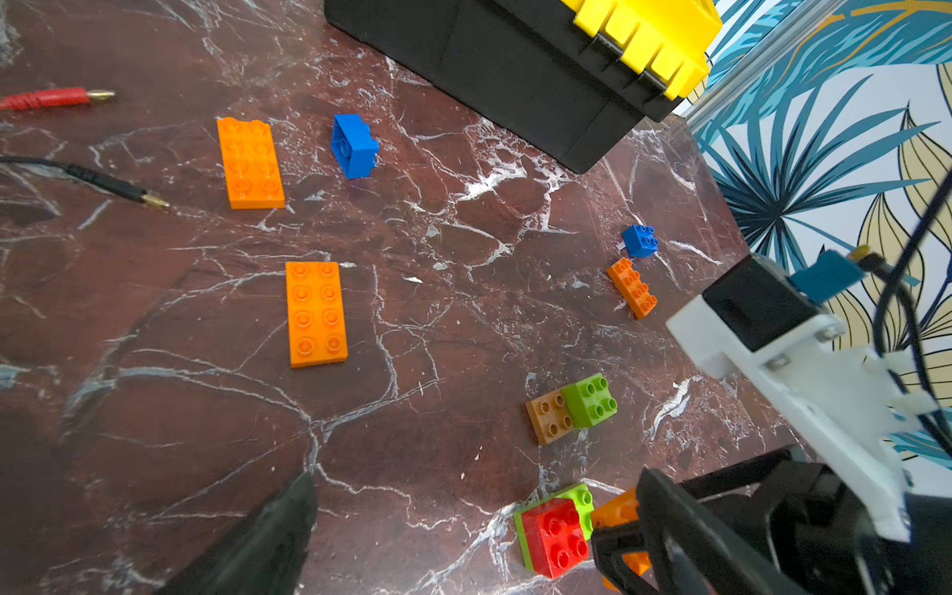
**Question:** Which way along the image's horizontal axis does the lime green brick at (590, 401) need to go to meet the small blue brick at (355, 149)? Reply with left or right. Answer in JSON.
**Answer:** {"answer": "left"}

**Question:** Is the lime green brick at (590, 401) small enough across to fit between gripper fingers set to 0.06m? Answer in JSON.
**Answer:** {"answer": true}

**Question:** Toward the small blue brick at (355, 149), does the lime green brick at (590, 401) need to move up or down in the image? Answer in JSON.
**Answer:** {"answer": "up"}

